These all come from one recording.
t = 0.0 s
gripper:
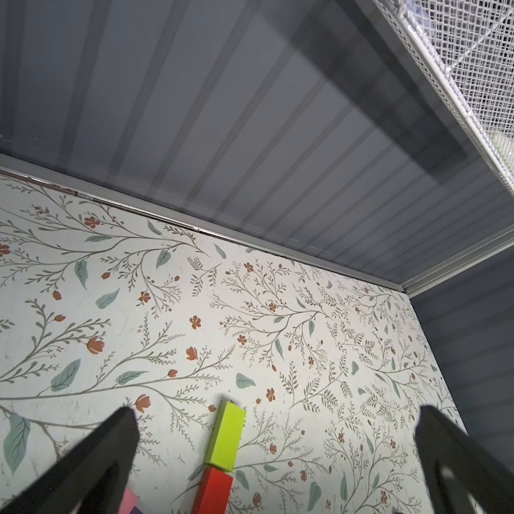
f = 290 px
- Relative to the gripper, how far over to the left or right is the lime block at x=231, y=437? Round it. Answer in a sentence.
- Centering the tool tip on the lime block at x=231, y=437 calls for a sideways translation of 2 in to the left.
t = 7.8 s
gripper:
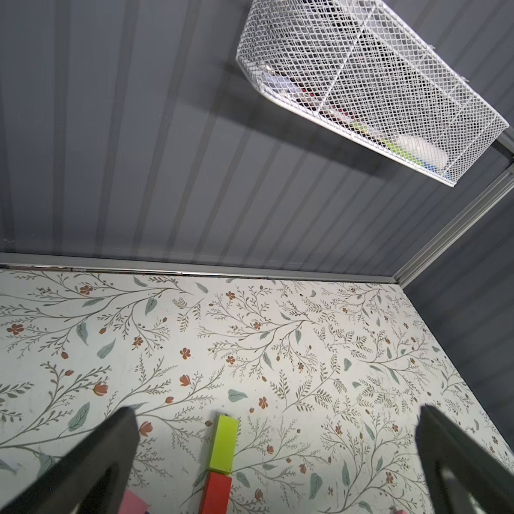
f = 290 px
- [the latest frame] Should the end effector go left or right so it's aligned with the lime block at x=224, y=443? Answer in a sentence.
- To grasp the lime block at x=224, y=443, the jaws have to slide left.
